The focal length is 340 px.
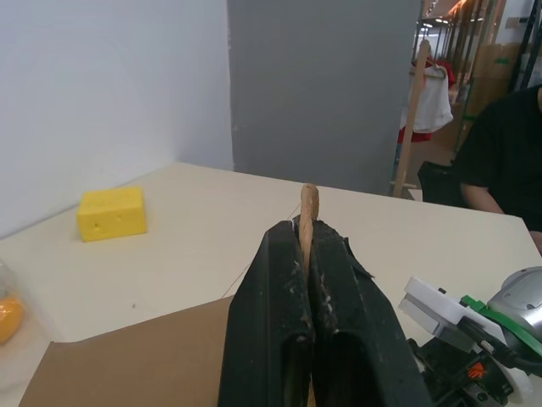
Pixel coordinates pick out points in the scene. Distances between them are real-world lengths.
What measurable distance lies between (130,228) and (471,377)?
1.656ft

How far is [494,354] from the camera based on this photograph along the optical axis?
205mm

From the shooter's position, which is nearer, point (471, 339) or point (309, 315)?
point (309, 315)

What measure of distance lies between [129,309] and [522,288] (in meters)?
0.39

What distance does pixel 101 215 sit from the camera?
549mm

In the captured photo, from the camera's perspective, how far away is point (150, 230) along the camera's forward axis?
56.4 centimetres

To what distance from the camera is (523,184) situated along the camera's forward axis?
87.1 cm

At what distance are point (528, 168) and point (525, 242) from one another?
0.41 meters

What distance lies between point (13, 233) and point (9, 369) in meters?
0.35

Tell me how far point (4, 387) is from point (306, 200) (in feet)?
1.09

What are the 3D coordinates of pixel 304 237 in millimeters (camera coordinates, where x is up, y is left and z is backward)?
(-8, -7, -80)

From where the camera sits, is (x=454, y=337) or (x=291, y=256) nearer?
(x=291, y=256)

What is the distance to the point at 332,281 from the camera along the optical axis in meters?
0.07

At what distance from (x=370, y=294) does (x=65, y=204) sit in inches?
28.70

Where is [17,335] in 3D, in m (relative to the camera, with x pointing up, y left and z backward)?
(-0.139, 0.276, -0.354)

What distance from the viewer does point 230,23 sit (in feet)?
3.33

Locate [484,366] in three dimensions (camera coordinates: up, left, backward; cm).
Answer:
(-10.4, -13.6, -21.4)

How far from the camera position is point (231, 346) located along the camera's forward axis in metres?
0.06

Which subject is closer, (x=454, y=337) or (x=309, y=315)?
(x=309, y=315)

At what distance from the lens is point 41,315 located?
1.259ft

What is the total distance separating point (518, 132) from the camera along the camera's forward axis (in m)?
0.86
